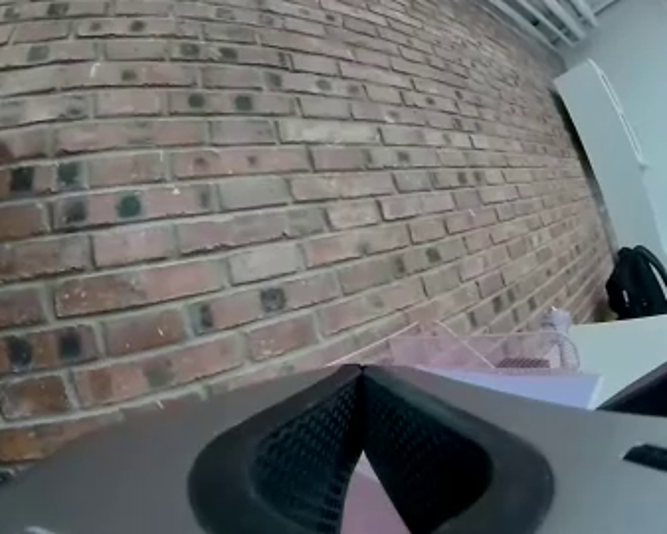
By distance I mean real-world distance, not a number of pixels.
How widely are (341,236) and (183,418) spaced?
0.474 m

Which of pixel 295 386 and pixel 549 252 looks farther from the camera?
pixel 549 252

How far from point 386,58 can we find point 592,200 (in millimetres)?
1488

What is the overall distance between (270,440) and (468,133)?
94.5 cm

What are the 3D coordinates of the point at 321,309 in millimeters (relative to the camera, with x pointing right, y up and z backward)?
(-20, -71, -503)

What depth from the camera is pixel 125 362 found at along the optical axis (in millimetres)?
364

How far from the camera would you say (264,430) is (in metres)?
0.074

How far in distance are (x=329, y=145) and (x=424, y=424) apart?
556 millimetres

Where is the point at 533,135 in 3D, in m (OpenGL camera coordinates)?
(0.867, 0.554, -1.040)

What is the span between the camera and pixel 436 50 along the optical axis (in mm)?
804

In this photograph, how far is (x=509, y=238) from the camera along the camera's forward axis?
792mm

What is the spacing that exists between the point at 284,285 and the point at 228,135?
0.885 feet

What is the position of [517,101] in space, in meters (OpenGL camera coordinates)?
(0.811, 0.716, -1.038)

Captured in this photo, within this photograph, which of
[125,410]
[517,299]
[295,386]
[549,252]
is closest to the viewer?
[295,386]

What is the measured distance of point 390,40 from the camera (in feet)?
2.311

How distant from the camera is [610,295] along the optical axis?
941mm

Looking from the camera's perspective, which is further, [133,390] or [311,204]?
[311,204]

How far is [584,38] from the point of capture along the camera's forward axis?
160.4cm

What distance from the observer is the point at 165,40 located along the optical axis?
1.394 ft

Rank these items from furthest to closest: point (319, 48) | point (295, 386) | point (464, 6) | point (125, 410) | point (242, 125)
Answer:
point (464, 6)
point (319, 48)
point (242, 125)
point (125, 410)
point (295, 386)

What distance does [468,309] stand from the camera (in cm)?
66.1

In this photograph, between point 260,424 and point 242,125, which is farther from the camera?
point 242,125

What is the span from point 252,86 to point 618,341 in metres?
1.148
